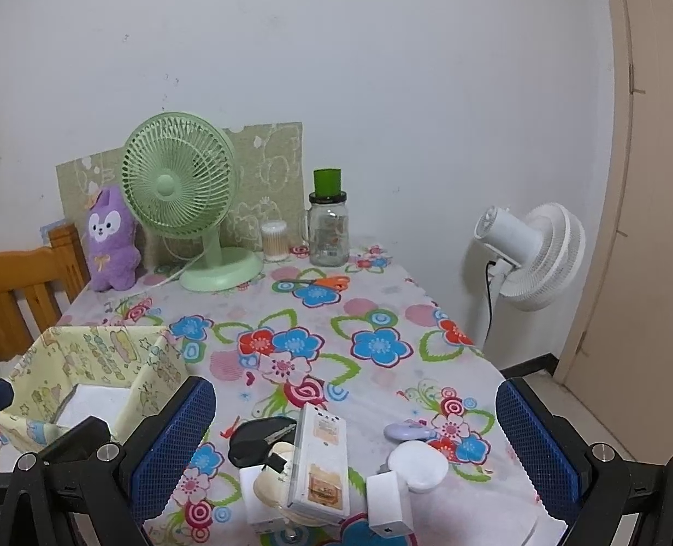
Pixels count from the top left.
- In this picture, how far from the camera is point column 179, row 134?
a: 0.665 m
b: 0.440 m
- b
- Compute the depth of point column 174, row 432 in camera coordinates.
a: 0.038 m
b: 0.164 m
c: 0.079 m
- c
- Point column 174, row 432 to point column 268, row 486, how far?
a: 0.310 m
b: 0.962 m
c: 0.546 m
d: 0.176 m
- d
- Can you tell how far point column 268, row 486 is from the camera?
a: 0.212 m
b: 0.126 m
- a
- Guess how far point column 245, row 6 is from the lens.
a: 0.519 m
b: 0.273 m
- a
- What's the distance from my viewpoint to point column 540, row 292?
a: 0.655 m
b: 1.117 m
- a
